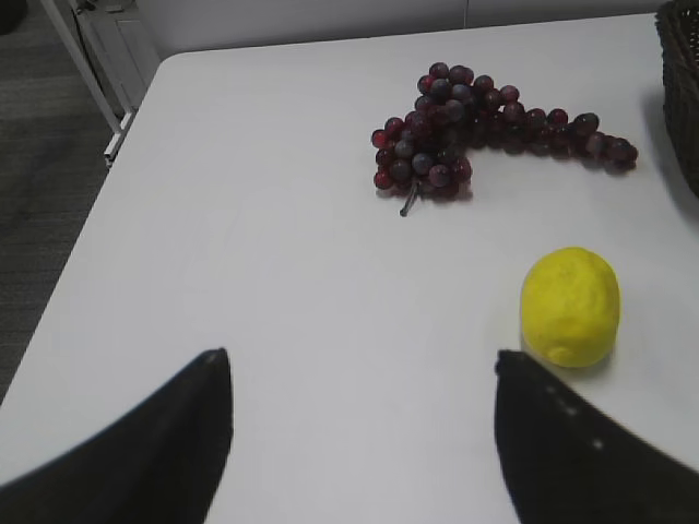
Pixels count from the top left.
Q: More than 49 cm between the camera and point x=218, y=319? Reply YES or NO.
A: NO
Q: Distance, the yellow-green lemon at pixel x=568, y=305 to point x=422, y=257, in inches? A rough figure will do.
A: 5 in
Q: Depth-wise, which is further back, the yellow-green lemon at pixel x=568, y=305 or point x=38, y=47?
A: Point x=38, y=47
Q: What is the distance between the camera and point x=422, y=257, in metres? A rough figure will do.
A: 0.40 m
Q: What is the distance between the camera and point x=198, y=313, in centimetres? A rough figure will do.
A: 38 cm
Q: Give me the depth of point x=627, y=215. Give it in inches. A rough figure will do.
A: 16 in
